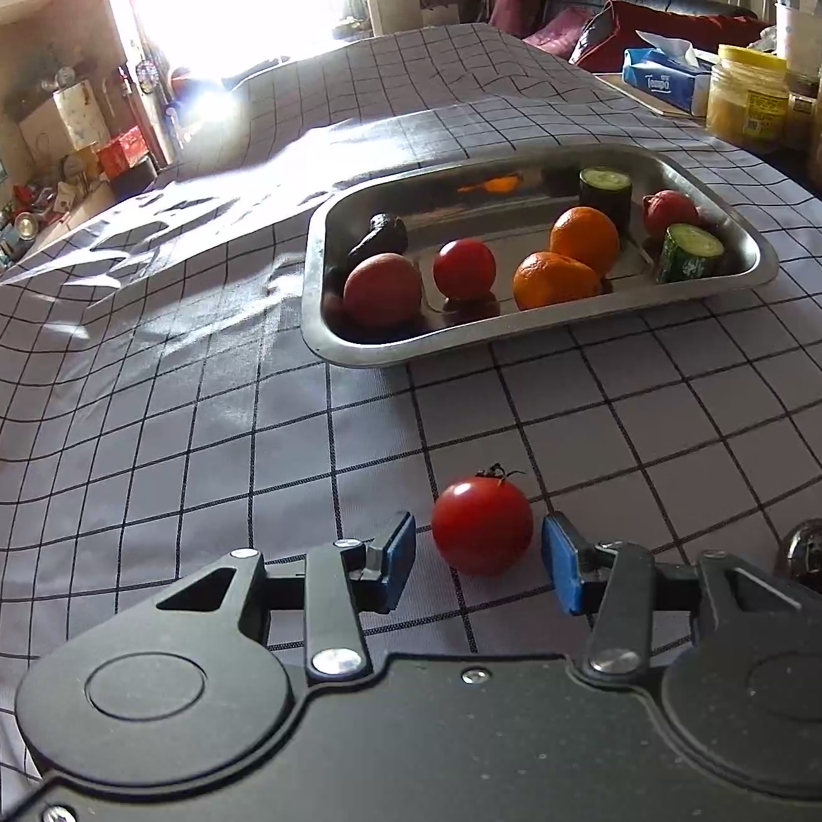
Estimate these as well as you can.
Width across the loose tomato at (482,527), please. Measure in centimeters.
3 cm

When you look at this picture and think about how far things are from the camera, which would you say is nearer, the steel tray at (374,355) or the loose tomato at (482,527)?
the loose tomato

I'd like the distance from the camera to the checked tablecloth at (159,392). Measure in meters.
0.24 m

